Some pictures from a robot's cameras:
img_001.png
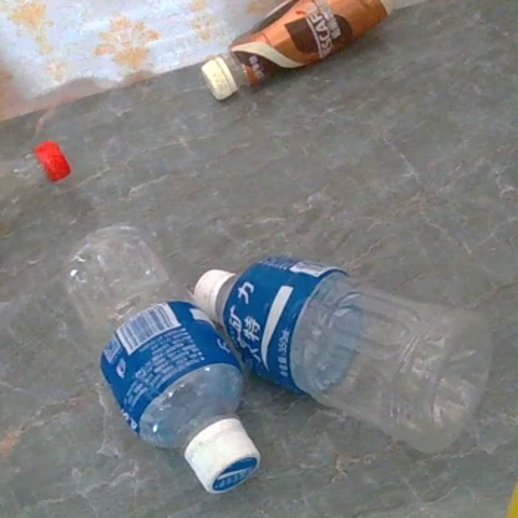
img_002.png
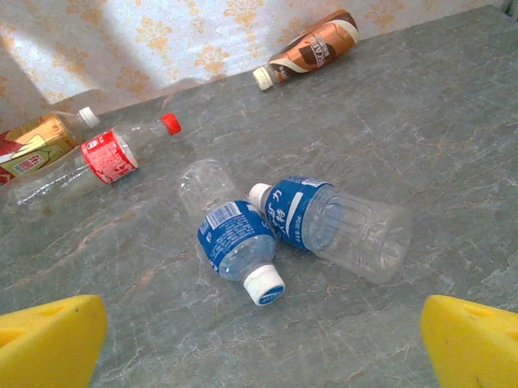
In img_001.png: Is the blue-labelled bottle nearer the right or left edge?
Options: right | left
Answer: right
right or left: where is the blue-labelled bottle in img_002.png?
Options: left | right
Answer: right
